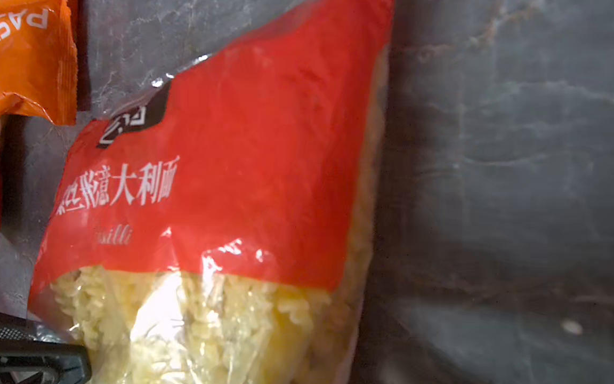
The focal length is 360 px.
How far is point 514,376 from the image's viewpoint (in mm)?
104

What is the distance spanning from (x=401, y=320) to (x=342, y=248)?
0.037 m

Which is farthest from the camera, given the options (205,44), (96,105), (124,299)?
(96,105)

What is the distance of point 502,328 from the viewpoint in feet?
0.347

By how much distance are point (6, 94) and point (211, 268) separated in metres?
0.253

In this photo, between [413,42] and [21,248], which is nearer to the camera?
[413,42]

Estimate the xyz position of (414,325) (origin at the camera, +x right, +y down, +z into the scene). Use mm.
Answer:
(32, 39, 117)

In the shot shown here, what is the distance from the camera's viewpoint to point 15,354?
12.0 centimetres

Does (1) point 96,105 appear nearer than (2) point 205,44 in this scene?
No

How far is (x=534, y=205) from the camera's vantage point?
0.343 ft

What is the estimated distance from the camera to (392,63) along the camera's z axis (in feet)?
0.412

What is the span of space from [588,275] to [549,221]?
0.045 ft

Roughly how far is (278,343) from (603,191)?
8.2cm

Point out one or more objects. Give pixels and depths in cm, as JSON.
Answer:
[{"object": "orange PASTATIME macaroni bag", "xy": [17, 29], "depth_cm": 22.9}]

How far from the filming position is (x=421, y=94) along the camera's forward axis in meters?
0.120

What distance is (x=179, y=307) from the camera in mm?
101

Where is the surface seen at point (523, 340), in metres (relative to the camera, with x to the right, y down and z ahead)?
(0.054, 0.036, 0.103)

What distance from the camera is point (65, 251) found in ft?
0.442
